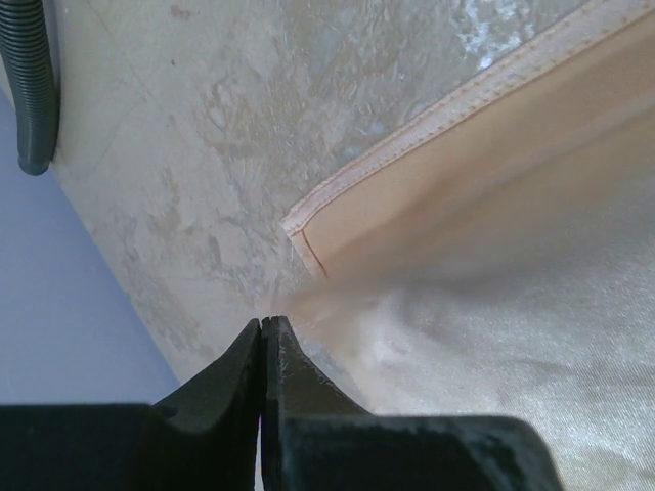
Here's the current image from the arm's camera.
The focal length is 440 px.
| 3D distance between the spot at (x=421, y=444) and the spot at (x=173, y=364) (centimeters) | 38.6 |
| the spot at (x=322, y=342) z-depth (centimeters) | 19.6 |
| the spot at (x=318, y=70) depth value (centimeters) | 13.2 |
| the spot at (x=173, y=364) depth (from camera) (centimeters) | 37.9 |
| the spot at (x=318, y=70) to the spot at (x=322, y=342) straight line (centimeters) | 11.5 |
